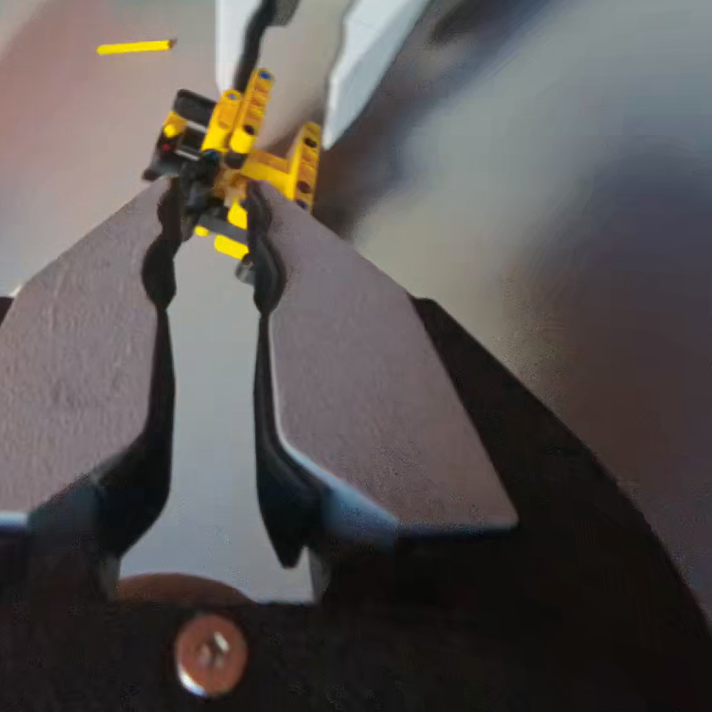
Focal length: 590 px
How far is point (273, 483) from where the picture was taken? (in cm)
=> 7.7 centimetres
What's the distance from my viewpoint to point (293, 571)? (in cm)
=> 17.9 centimetres
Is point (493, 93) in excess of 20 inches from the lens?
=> No
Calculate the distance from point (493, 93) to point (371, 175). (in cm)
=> 5.7 centimetres
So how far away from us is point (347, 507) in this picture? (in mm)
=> 72 millimetres
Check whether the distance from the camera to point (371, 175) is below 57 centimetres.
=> Yes
